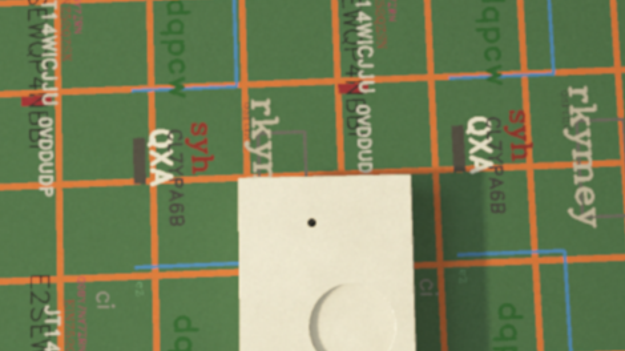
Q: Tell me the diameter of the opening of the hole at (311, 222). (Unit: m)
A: 0.005
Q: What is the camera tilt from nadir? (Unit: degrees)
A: 8
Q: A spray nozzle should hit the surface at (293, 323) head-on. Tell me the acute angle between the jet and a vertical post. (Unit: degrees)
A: 0
